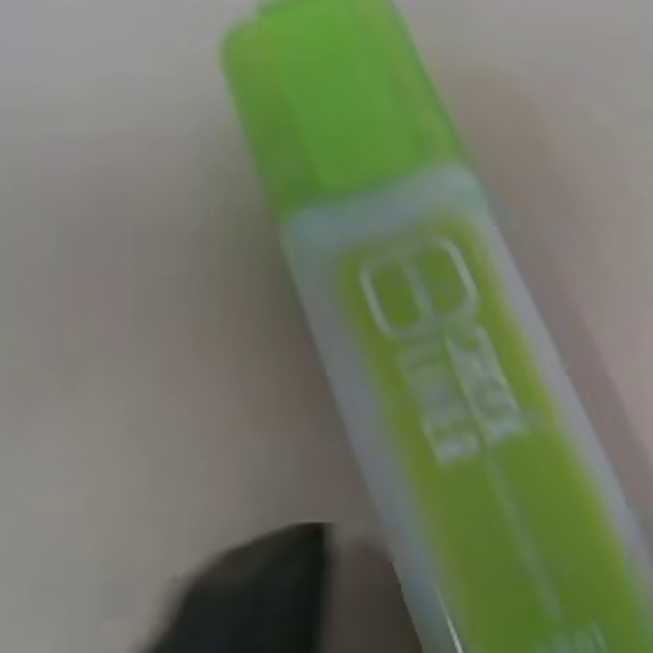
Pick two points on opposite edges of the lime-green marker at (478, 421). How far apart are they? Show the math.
Physical size ~ 2.4 cm
Opposite edges: (359, 468), (572, 385)
Size in pixels = sqrt((572 - 359)**2 + (468 - 385)**2) = 229 px
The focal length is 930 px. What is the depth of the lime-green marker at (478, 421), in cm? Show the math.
Depth = focal length * physical size / size in pixels = 930 * 2.4 / 229 = 9.7 cm
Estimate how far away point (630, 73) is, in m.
0.130
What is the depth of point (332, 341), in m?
0.099
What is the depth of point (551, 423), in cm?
9.4
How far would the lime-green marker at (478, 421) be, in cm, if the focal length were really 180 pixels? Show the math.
Depth = focal length * physical size / size in pixels = 180 * 2.4 / 229 = 1.9 cm
